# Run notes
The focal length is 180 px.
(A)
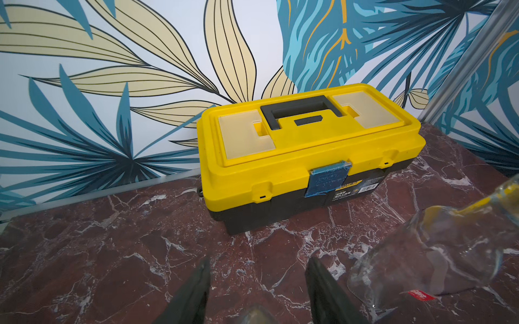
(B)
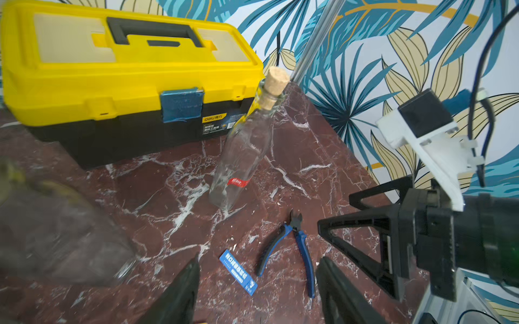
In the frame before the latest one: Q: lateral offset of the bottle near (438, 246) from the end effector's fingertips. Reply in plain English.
Just about 0.161 meters right.
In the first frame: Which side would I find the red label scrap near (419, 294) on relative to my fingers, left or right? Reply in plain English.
I'd say right.
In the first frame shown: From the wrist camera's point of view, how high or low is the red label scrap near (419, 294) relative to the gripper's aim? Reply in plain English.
Roughly 0.117 meters down.
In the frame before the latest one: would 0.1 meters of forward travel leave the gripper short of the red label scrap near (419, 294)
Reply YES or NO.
NO
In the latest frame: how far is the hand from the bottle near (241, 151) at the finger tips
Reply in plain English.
0.154 meters.
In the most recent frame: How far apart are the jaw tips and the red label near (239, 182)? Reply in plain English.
Close to 0.183 meters.
